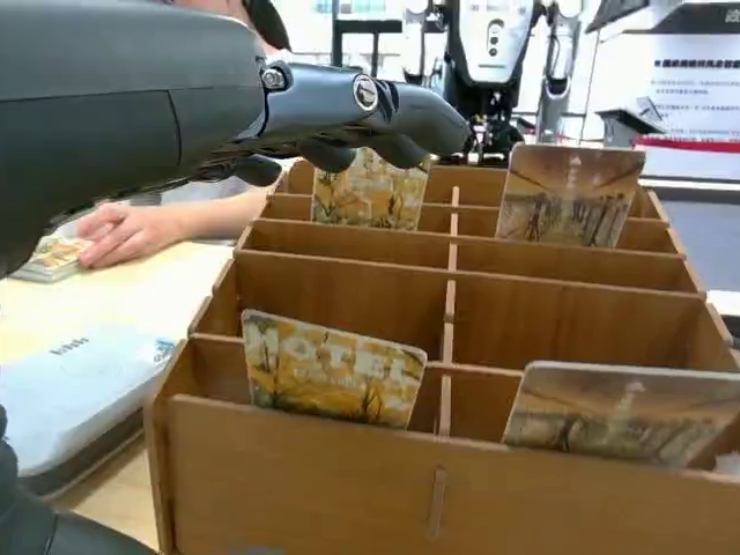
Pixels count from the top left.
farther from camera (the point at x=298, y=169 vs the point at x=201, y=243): point at x=201, y=243
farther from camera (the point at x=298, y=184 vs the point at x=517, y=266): point at x=298, y=184
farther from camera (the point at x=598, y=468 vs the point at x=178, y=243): point at x=178, y=243
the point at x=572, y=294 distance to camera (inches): 8.0
